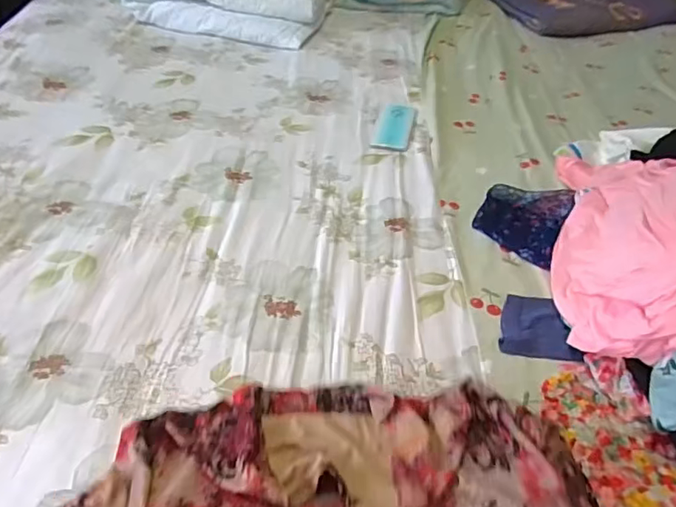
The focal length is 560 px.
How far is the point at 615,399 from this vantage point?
2.151ft

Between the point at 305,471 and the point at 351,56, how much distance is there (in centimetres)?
104.3

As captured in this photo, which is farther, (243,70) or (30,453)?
(243,70)

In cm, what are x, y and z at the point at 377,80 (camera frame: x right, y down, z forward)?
(8.8, -38.7, 126.0)

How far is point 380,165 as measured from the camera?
1.02 m

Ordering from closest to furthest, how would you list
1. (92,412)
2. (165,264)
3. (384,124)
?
(92,412) → (165,264) → (384,124)

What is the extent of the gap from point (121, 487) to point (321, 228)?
46.5 cm

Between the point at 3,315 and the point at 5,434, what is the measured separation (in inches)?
6.90

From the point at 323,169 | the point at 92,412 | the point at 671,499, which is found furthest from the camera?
the point at 323,169

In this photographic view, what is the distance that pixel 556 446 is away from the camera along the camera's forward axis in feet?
1.85

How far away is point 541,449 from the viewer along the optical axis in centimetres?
55.2

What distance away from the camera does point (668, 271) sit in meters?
0.62

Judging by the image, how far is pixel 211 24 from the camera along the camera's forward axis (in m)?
1.40

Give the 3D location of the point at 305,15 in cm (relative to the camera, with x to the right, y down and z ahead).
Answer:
(-7.9, -58.6, 139.0)

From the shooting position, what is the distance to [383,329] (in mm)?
737

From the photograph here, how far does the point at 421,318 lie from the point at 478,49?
0.93m

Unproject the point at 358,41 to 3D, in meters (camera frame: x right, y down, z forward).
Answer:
(0.052, -0.532, 1.409)

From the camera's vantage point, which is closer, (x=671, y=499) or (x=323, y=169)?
(x=671, y=499)

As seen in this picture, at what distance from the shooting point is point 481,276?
2.673 ft

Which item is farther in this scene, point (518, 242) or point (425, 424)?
point (518, 242)

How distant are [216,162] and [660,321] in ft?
2.44

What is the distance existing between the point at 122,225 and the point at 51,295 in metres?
0.16

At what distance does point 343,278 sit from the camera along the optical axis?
80.1 cm
